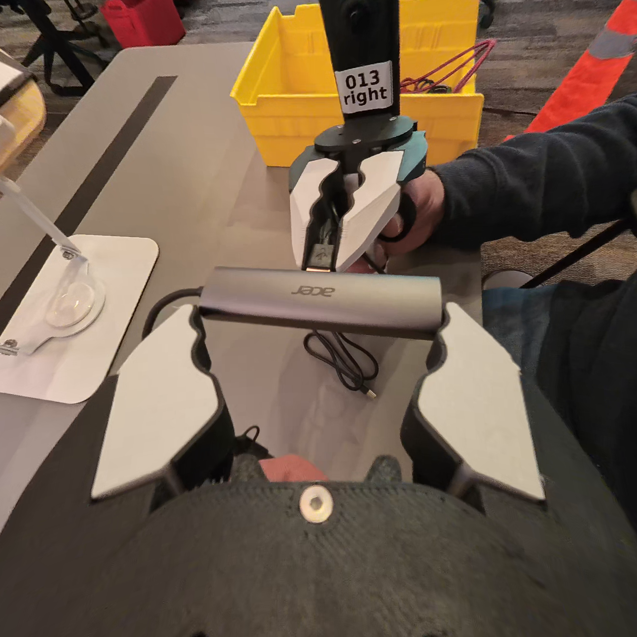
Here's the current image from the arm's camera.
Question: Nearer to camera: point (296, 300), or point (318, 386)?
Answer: point (296, 300)

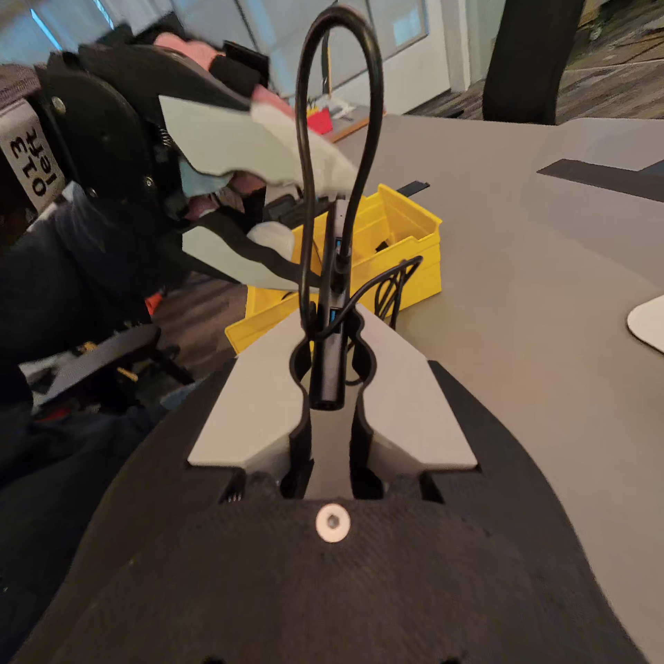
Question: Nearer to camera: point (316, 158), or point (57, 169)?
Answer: point (316, 158)

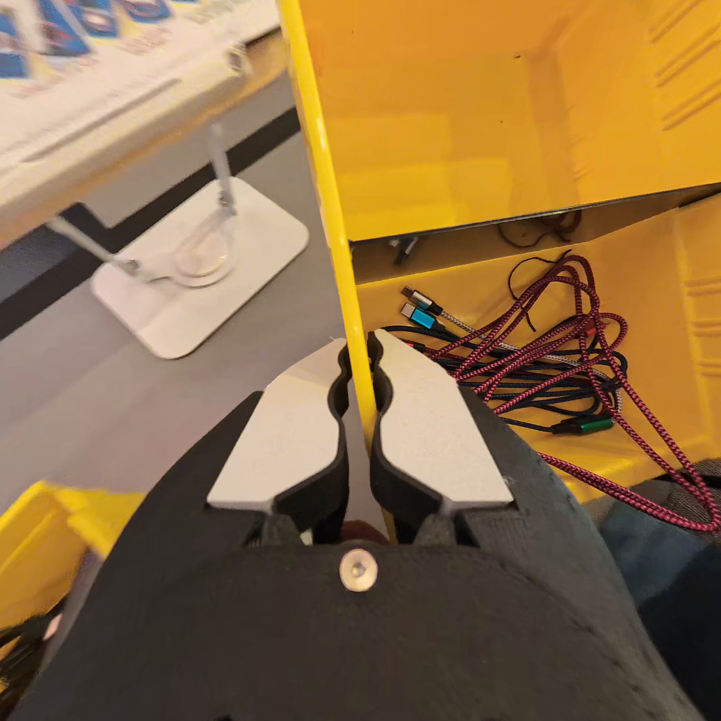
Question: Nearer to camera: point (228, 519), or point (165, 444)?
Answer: point (228, 519)

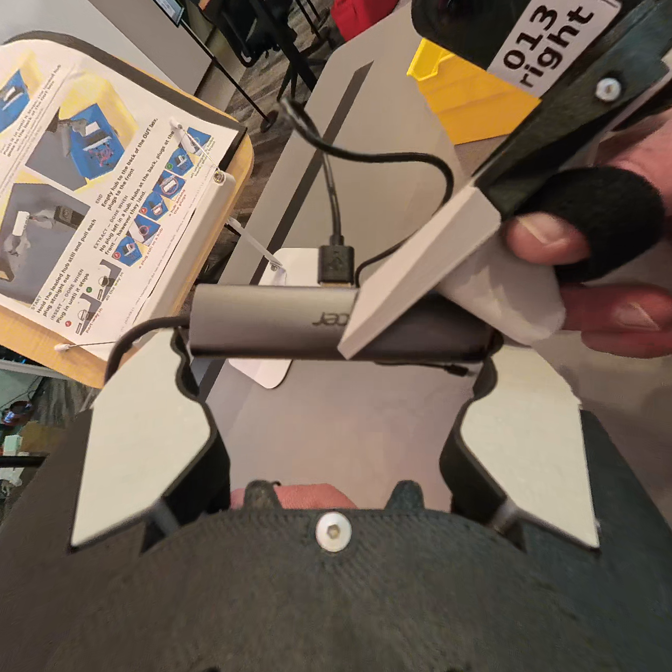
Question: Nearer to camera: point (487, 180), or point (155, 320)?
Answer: point (487, 180)

